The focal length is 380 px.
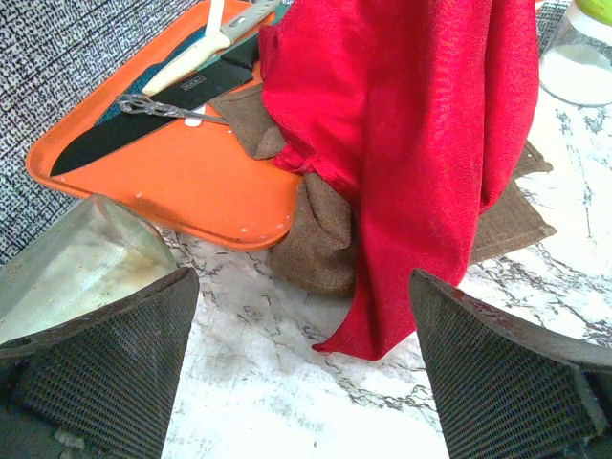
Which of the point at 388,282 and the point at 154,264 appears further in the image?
the point at 154,264

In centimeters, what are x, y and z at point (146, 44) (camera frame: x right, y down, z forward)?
(-16.0, -18.7, 37.3)

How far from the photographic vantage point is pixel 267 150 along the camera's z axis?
284 millimetres

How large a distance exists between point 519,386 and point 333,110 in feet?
0.753

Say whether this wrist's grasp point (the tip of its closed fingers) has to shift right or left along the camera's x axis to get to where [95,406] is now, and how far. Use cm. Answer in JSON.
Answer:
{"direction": "left", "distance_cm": 3.9}

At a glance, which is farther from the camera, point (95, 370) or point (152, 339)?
point (152, 339)

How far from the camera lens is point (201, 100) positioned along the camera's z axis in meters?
0.335

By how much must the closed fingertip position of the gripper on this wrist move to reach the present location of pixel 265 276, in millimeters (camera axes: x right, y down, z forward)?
(-20, 12, 93)

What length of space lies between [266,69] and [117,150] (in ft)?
0.464

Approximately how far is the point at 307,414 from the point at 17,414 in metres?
0.160

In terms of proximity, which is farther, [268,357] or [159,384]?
[268,357]

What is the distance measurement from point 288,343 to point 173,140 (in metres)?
0.194

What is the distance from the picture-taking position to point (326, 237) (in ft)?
0.739

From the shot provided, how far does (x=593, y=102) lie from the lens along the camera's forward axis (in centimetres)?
35.0

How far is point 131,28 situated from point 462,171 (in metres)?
0.333

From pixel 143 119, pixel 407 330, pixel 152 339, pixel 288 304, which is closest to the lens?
pixel 152 339

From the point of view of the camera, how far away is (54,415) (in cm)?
6.7

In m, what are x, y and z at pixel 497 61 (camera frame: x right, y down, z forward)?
(0.109, -0.096, 0.210)

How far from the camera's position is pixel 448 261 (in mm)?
197

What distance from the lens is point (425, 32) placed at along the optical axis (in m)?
0.179

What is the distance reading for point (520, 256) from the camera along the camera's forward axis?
0.841 ft

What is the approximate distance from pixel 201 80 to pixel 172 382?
301 millimetres

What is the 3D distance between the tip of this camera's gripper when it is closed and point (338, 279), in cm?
7.8

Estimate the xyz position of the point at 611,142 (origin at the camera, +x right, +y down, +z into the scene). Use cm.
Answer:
(26.9, -7.7, 32.6)

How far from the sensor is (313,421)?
19.5 cm

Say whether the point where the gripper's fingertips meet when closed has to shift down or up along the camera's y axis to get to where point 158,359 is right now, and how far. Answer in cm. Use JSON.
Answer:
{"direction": "down", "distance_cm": 2.0}

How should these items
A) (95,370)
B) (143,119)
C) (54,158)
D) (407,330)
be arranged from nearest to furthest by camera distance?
(95,370), (407,330), (54,158), (143,119)
